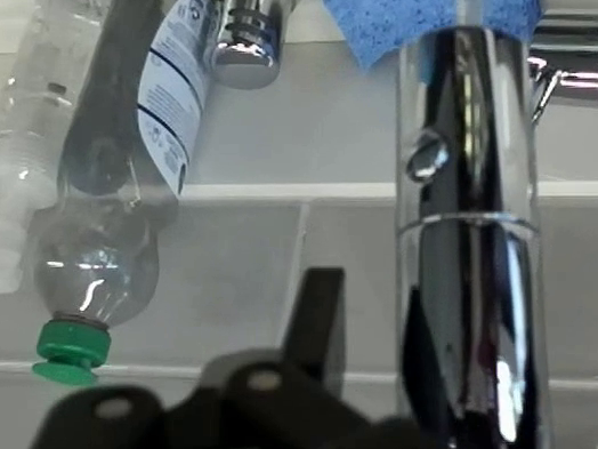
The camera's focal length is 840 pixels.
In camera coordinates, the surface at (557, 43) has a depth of 14.8 inches.
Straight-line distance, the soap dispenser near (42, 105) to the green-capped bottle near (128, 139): 2.7 inches.
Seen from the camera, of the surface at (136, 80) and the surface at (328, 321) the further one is the surface at (136, 80).
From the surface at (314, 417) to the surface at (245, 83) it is 14.3 inches.
